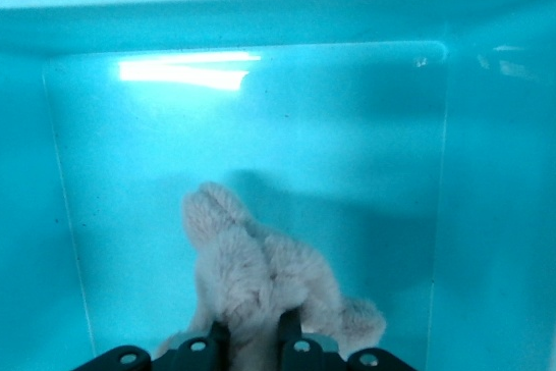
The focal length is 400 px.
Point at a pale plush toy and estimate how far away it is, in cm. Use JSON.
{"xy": [262, 275], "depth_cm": 14.7}
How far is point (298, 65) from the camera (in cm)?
20.8
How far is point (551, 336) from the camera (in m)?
0.137
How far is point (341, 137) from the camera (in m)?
0.217
